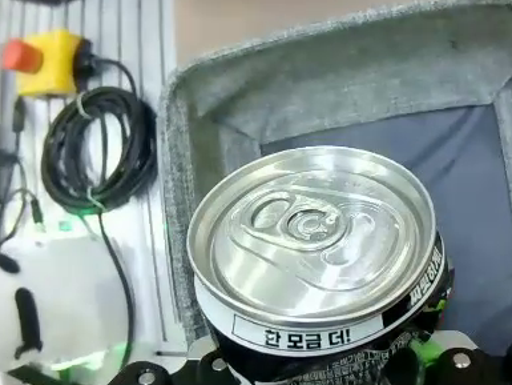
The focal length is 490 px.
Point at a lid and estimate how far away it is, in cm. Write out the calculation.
Position in the image: (315, 236)
Endpoints: (189, 254), (434, 219)
Size in the image = √((434 - 189)² + (254 - 219)²) = 247 px
Physical size ≈ 5.7 cm
Depth = focal length × physical size / size in the image = 490 × 5.7 / 247 = 11.3 cm
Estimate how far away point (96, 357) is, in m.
0.490
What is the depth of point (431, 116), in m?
0.302
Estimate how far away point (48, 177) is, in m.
0.528
